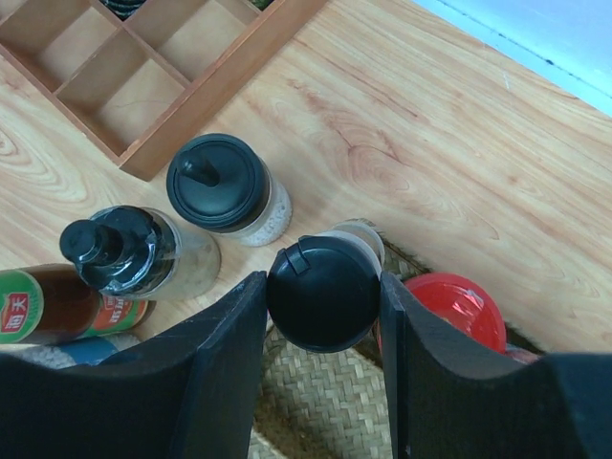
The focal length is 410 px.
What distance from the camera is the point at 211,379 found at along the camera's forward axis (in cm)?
8.6

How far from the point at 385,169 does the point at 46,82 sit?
31.5cm

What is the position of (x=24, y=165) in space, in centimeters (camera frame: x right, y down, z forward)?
(-26.4, -6.0, 40.7)

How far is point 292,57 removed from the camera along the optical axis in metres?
0.387

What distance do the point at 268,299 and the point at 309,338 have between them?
19 millimetres

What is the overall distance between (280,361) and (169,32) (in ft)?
1.051

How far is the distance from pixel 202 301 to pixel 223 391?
0.284 m

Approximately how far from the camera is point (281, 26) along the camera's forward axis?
364 mm

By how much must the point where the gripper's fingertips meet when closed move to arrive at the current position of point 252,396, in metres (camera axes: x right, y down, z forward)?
(-0.022, 0.031, -0.026)

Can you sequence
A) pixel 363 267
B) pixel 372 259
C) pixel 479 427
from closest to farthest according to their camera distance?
pixel 479 427
pixel 363 267
pixel 372 259

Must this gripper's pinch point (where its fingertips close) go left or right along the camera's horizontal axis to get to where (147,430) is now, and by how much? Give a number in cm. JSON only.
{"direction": "left", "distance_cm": 2.9}

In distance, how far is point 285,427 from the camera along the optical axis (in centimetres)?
32.4

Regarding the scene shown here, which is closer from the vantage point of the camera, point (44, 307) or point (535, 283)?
point (44, 307)

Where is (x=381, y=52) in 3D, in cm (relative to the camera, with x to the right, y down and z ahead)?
(7.1, -16.5, 37.7)

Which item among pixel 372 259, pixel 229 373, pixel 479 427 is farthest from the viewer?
pixel 372 259

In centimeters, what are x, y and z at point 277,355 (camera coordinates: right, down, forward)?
(-2.3, 10.6, 35.0)

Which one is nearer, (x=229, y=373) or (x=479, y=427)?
(x=479, y=427)

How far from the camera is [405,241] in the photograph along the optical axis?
350 millimetres

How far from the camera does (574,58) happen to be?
0.335 m

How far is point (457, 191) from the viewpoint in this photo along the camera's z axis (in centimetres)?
34.9

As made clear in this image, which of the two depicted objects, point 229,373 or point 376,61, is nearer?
point 229,373

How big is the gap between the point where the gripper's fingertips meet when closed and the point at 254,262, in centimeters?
22.2

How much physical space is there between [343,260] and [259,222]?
16.3 centimetres

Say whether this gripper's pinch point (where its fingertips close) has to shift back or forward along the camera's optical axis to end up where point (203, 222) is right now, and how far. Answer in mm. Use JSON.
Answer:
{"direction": "forward", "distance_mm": 114}

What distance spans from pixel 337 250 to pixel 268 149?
0.855 feet

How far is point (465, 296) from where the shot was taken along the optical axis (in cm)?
20.6

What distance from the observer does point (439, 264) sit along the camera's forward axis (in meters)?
0.343
